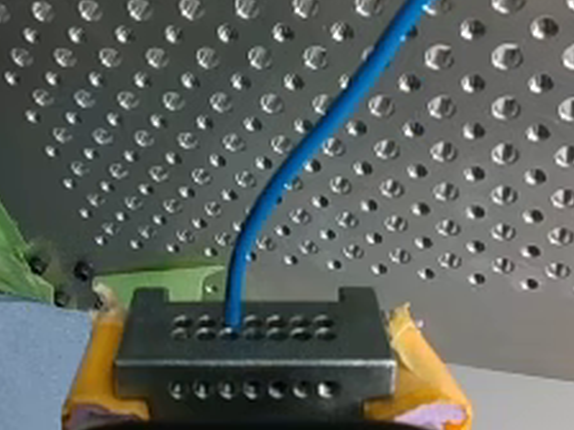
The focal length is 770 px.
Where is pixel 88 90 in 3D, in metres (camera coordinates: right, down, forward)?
(-0.079, -0.050, 0.305)

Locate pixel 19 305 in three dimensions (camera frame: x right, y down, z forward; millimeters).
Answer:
(-163, 55, 460)

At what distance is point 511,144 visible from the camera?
27.0cm

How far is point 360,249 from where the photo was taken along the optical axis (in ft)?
1.102

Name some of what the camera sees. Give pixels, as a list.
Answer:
- blue cable (334, 106)

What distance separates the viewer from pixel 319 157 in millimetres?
298

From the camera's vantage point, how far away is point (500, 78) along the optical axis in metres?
0.251

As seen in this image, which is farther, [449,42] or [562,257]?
[562,257]

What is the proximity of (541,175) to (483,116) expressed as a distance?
0.113 feet

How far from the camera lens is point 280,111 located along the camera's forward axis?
287 mm

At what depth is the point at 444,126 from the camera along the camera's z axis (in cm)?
27.1

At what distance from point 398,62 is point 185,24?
74 mm

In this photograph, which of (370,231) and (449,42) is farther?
(370,231)

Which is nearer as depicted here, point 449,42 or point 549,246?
point 449,42

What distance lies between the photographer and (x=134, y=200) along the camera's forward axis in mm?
357

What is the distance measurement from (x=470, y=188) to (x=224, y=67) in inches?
3.95

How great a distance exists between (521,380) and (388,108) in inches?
6.84

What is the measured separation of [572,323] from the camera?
0.331 meters
